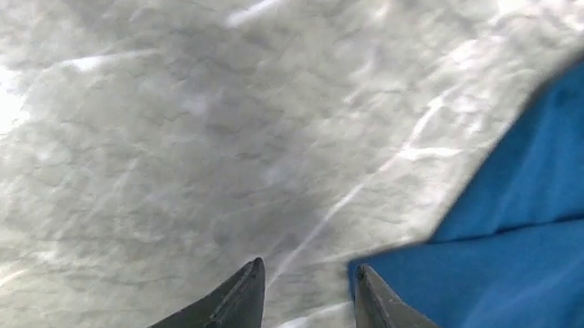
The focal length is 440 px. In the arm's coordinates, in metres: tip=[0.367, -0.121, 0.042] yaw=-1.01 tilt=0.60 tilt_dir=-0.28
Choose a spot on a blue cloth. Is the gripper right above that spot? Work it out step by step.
Blue cloth: at (559, 241)
Going straight down, the gripper lands at: (279, 234)
Gap right in the picture ~ 0.153 m
Gap up in the picture ~ -0.035 m
Picture right, in the arm's axes = (cos(yaw), sin(yaw)) = (cos(-1.01), sin(-1.01)) = (0.532, -0.847)
Picture up, in the arm's axes = (-sin(yaw), cos(yaw)) = (0.847, 0.532)
Move = gap right * picture right + gap up * picture up = 0.153 * (0.532, -0.847) + (-0.035) * (0.847, 0.532) = (0.052, -0.148) m
Target = tip + move = (0.367, -0.121) + (0.052, -0.148) = (0.419, -0.269) m
Length of the move = sqrt(0.052**2 + (-0.148)**2) = 0.157 m
Lined up (within 0.02 m)? 0.157 >= 0.02, so no
